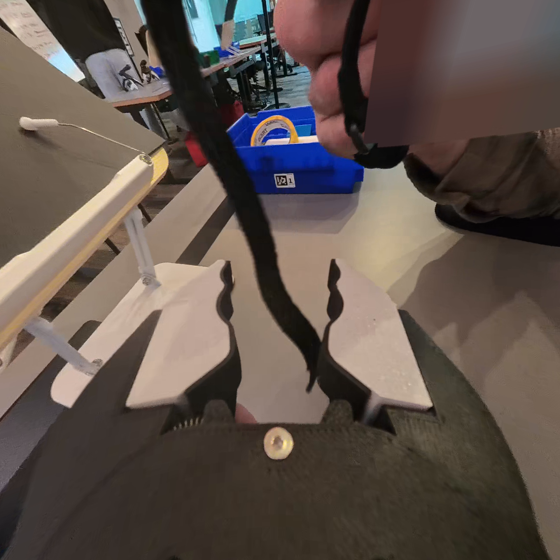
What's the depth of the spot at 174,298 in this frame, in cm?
10 cm.

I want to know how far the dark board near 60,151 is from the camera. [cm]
21 cm.

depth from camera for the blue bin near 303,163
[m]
0.43 m.

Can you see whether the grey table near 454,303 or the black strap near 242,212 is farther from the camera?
The grey table.

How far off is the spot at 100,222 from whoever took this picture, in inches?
8 in.

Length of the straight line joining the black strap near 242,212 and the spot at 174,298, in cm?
5 cm.

